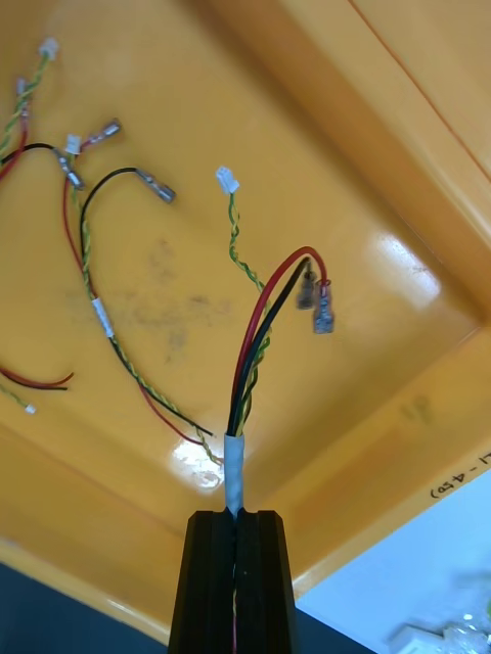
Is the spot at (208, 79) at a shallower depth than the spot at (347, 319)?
Yes
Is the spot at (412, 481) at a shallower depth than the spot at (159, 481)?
Yes
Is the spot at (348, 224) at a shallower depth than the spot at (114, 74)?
No
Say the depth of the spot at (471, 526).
Approximately 32.4 centimetres
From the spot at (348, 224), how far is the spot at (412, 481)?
Approximately 14.4 centimetres
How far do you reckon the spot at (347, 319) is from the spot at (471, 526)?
Approximately 22.5 centimetres
